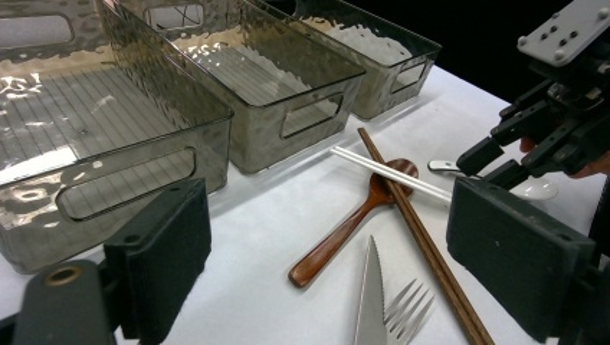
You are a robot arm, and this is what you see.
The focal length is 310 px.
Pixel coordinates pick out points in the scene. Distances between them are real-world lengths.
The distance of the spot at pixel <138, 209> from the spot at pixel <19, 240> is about 6.3 centimeters.
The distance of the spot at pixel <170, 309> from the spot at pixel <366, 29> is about 52.7 centimeters.
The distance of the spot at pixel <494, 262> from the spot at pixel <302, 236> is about 18.4 centimeters.
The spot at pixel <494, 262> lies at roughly 8.1 centimeters from the camera.
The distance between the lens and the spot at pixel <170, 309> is 7.4 centimeters.
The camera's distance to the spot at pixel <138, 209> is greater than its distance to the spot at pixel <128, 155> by 3.2 centimeters.
